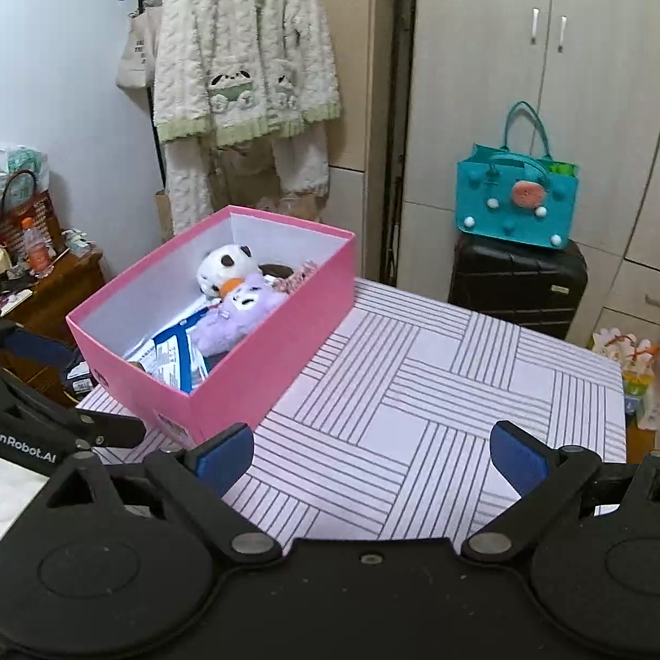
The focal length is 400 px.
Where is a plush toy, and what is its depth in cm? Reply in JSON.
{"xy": [242, 310], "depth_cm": 37.1}
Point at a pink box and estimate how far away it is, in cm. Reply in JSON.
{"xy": [129, 310], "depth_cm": 39.6}
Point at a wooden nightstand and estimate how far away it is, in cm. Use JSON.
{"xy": [75, 278], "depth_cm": 85.0}
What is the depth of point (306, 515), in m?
0.307
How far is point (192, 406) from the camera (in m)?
0.268
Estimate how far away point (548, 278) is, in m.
0.900
